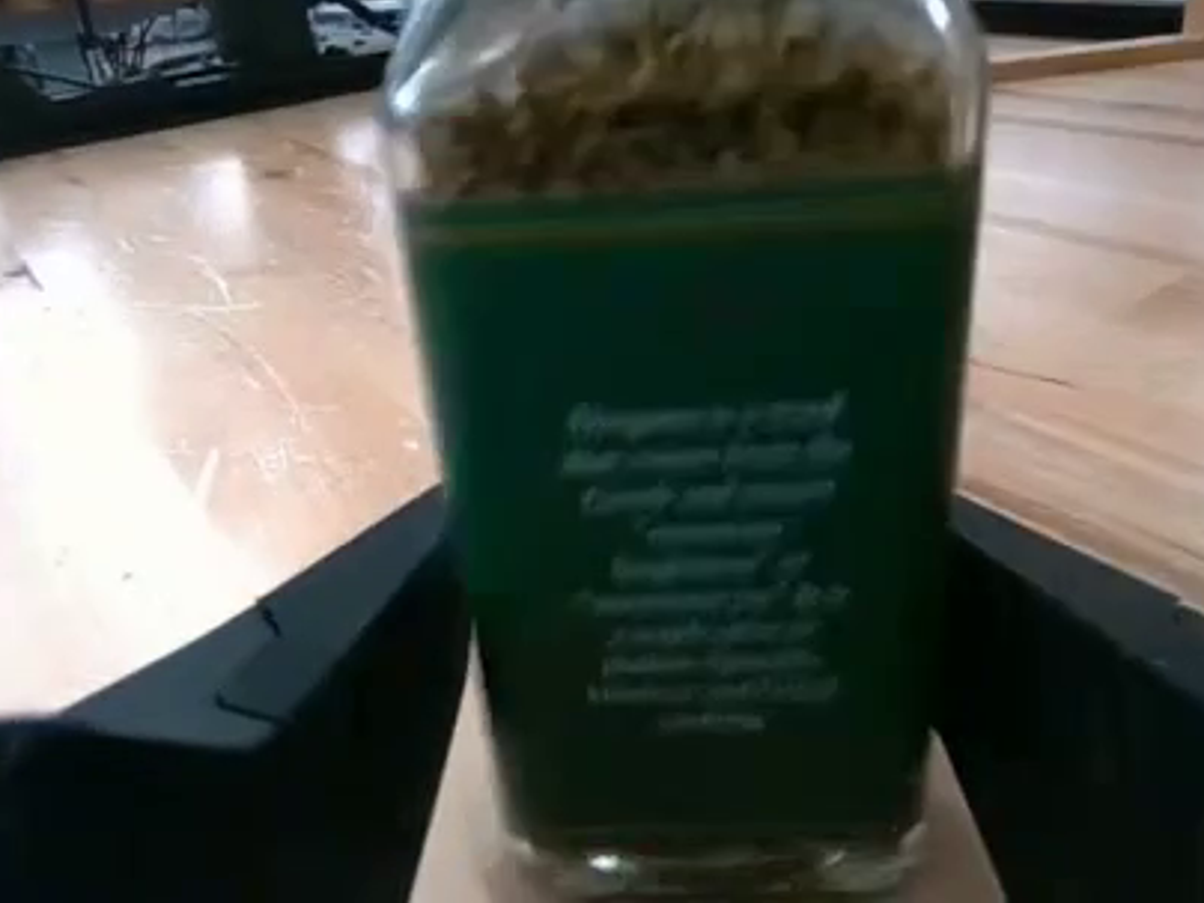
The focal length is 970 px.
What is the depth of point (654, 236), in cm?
6.8
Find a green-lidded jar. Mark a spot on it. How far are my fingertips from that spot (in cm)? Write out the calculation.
Where the fingertips would meet: at (698, 532), depth ~ 10.9 cm
Green-lidded jar: at (686, 81), depth ~ 6.5 cm
Forward = object depth - fingertip depth = 6.5 - 10.9 = -4.4 cm
Right of the fingertips ~ -0.5 cm
Down from the fingertips ~ -3.8 cm
Distance = sqrt(forward**2 + right**2 + down**2) = sqrt((-4.4)**2 + (-0.5)**2 + (-3.8)**2) = 5.8 cm
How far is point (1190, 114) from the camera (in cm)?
37.5
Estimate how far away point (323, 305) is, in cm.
25.6
